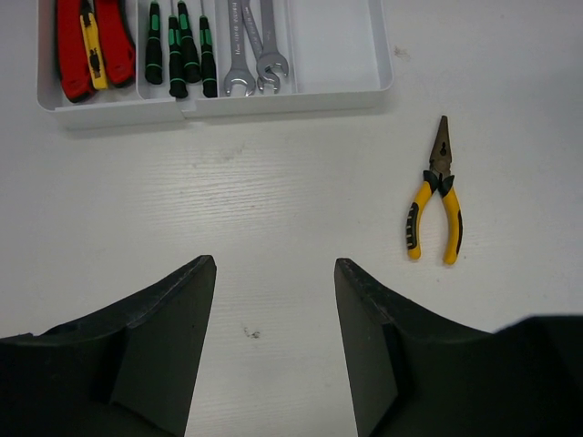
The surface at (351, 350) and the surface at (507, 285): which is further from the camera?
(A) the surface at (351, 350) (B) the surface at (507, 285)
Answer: (B)
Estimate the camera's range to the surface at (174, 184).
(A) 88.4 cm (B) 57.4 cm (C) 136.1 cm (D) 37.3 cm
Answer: (D)
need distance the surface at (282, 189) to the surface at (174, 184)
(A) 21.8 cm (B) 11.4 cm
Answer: (B)
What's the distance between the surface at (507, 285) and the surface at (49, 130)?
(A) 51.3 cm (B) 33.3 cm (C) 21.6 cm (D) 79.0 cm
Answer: (A)
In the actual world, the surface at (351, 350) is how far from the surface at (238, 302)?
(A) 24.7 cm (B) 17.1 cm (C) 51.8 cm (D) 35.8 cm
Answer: (A)
